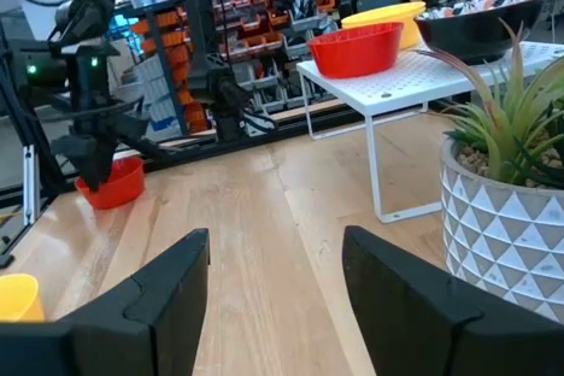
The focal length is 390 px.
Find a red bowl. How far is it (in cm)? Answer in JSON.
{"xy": [352, 52], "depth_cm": 46.8}
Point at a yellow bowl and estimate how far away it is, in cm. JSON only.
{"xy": [1, 300], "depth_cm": 41.4}
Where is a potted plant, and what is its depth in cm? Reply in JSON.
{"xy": [529, 174], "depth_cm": 22.2}
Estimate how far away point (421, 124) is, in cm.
64.9
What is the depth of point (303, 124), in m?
0.731
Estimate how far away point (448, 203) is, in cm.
26.4
